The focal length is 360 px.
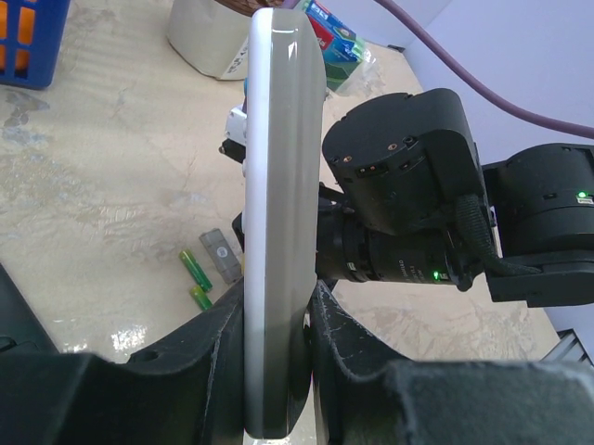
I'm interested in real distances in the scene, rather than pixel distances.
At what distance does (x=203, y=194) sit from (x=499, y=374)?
1.226ft

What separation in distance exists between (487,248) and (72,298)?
0.289 metres

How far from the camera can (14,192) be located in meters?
0.285

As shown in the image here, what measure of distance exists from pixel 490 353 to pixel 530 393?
0.594m

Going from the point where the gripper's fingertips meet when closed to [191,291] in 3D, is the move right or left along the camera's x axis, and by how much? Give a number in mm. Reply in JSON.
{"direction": "left", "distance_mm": 91}

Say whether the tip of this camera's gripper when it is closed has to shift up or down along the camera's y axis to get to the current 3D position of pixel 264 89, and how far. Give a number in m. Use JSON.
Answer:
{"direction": "up", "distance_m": 0.060}

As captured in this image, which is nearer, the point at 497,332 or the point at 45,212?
the point at 45,212

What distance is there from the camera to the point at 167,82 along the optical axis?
42.3cm

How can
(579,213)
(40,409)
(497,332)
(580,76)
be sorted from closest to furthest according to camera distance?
1. (40,409)
2. (579,213)
3. (497,332)
4. (580,76)

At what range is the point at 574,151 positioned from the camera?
0.196 metres

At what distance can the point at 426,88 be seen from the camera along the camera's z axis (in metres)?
0.877

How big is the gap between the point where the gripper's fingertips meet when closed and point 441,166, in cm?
9.1

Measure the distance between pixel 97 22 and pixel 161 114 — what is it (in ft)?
0.431

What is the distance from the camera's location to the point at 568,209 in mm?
172

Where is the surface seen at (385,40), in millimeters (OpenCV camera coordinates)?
(196, -439, 851)

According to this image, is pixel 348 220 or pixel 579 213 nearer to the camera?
pixel 579 213

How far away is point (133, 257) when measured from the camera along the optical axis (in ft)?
1.030

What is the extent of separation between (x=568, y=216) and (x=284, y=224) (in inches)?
5.89

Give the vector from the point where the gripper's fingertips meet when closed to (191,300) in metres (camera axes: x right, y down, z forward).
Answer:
(-0.092, 0.044, 0.178)

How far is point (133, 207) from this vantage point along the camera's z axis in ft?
1.094

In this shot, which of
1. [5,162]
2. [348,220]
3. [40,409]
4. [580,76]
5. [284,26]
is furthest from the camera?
[580,76]

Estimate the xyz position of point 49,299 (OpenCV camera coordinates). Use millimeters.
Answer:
(-189, 56, 267)

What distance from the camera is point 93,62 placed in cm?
37.9

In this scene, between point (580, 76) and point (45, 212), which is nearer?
point (45, 212)

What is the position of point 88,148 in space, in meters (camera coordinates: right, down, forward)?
(-0.200, -0.072, 0.335)

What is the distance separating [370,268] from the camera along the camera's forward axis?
0.774 ft

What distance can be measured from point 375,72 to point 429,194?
2.090 ft
